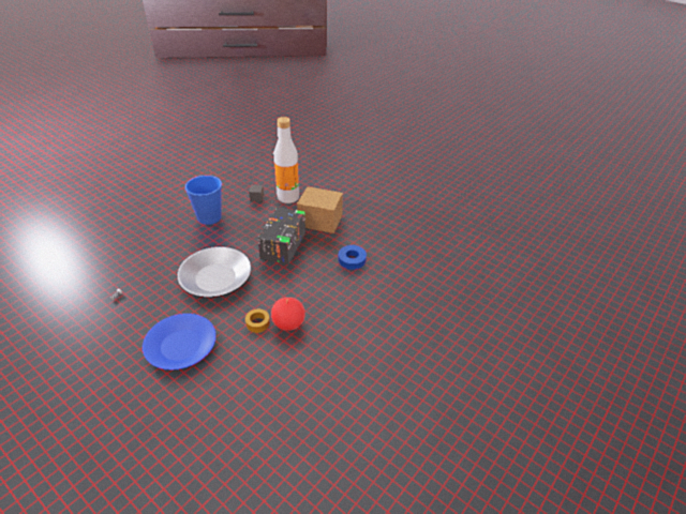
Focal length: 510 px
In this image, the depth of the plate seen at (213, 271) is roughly 1.18 m.
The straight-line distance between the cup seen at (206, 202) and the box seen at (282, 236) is 0.23 m.
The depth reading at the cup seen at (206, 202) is 1.26 m.
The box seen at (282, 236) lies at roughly 1.18 m from the camera.
